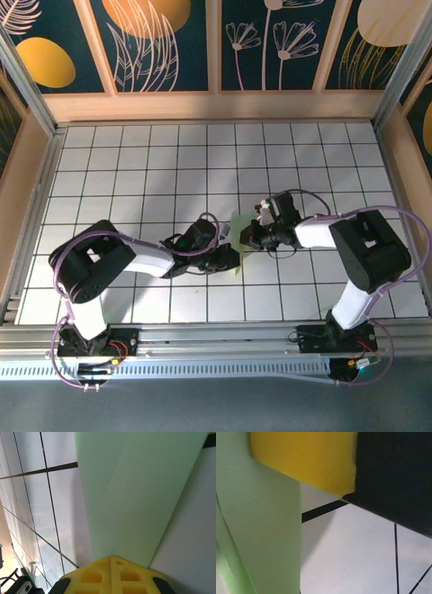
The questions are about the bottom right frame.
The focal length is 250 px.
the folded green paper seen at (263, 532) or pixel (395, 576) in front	folded green paper seen at (263, 532)
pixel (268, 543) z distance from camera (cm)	8.8
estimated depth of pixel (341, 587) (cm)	12.6
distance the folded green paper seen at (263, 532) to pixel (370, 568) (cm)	8.6
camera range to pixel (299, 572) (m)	0.101
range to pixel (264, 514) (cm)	8.7
